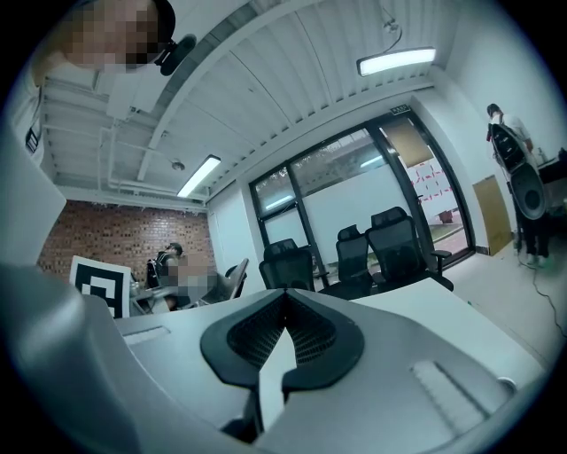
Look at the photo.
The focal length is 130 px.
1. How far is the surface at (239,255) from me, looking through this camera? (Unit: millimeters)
Approx. 2439 millimeters.
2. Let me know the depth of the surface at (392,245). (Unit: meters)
Approx. 1.030 meters.
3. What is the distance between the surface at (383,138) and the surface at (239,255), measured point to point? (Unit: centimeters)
Approx. 321.2 centimeters.
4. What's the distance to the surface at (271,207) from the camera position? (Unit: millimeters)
Approx. 2522 millimeters.
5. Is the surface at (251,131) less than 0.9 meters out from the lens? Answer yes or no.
No.
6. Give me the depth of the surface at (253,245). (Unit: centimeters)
Approx. 228.9 centimeters.
